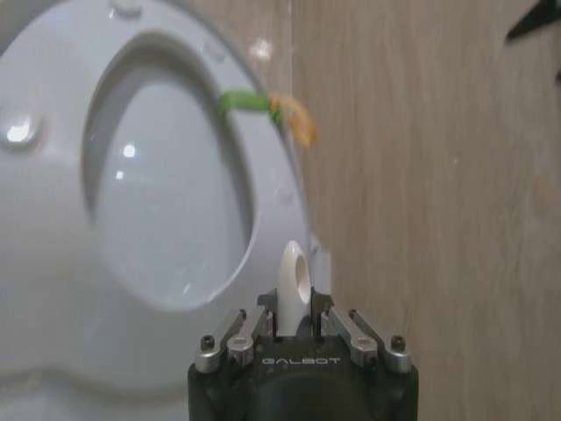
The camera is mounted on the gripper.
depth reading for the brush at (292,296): 0.185 m.
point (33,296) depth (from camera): 0.238 m.
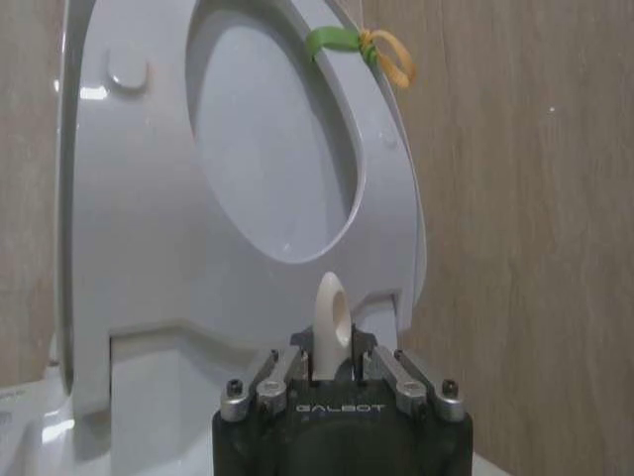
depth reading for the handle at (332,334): 0.178 m.
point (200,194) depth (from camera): 0.280 m.
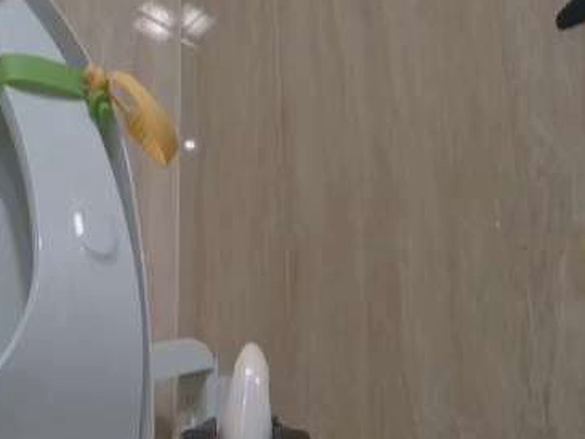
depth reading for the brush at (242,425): 0.185 m.
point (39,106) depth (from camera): 0.422 m.
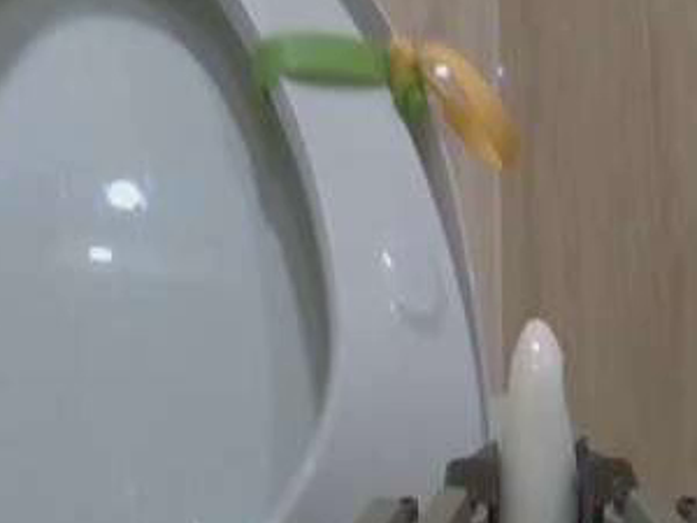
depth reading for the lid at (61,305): 0.422 m.
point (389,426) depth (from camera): 0.385 m.
